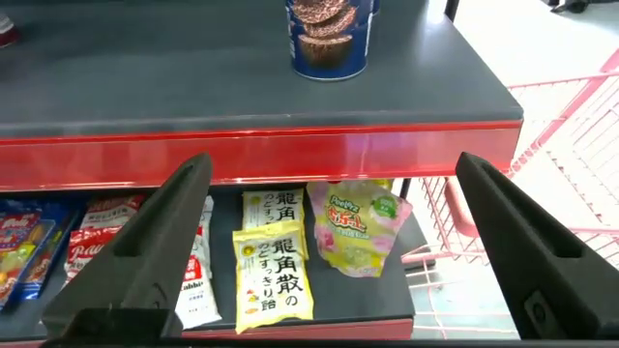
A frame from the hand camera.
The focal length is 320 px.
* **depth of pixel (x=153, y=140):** 22.3cm
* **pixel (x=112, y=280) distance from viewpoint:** 6.8cm
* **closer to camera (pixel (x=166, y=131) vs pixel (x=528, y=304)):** pixel (x=528, y=304)
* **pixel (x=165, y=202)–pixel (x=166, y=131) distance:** 14.8cm
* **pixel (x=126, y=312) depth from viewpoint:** 6.2cm
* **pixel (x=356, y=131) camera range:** 21.1cm
